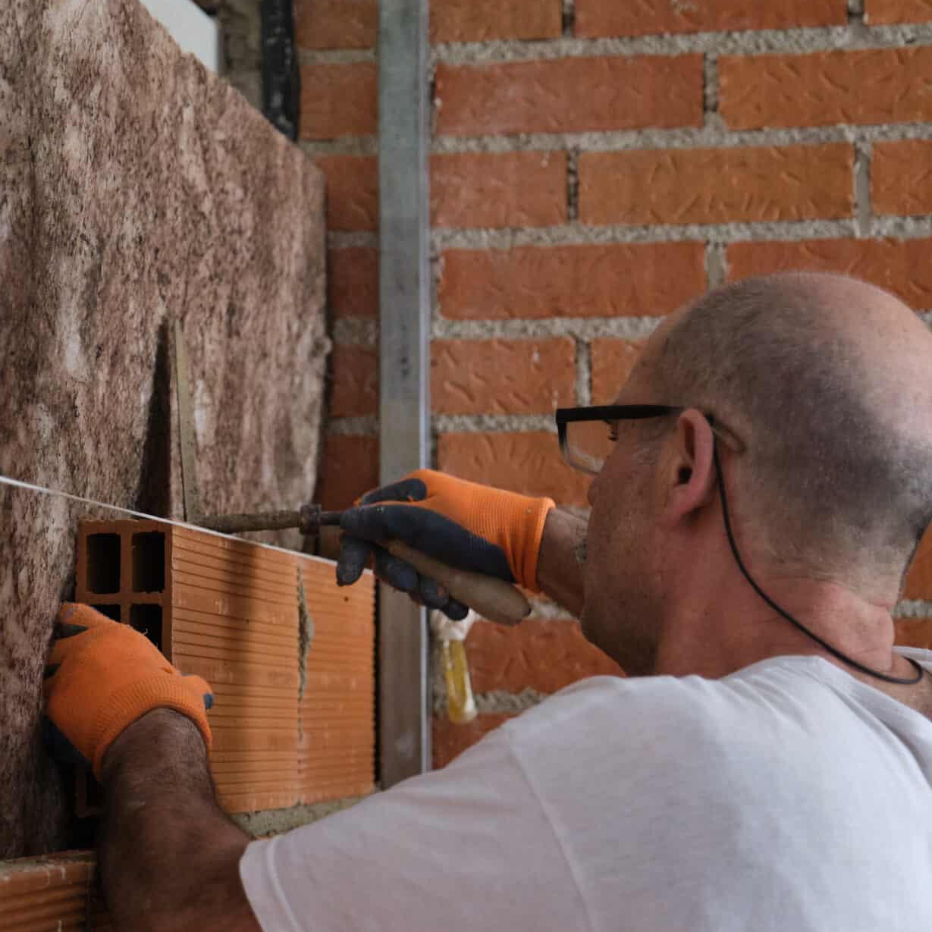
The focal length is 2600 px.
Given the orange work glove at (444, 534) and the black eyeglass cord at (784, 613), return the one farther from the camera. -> The orange work glove sits farther back.
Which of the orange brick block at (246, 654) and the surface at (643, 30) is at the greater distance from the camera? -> The surface at (643, 30) is deeper.
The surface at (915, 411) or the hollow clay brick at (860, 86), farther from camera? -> The hollow clay brick at (860, 86), I'd say.
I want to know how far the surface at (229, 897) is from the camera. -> That's 1.37 meters.
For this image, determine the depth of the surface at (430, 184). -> Its depth is about 2.08 meters.
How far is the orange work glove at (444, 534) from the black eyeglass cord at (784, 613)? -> 0.32 meters
